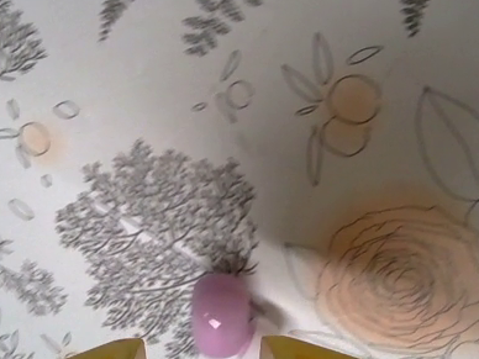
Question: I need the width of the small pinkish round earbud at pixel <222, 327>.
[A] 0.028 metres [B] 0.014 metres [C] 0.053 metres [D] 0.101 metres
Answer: B

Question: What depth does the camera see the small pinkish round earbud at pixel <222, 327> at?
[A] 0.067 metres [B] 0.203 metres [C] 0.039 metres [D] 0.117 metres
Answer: D

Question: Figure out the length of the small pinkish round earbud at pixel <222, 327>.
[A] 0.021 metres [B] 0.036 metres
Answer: A

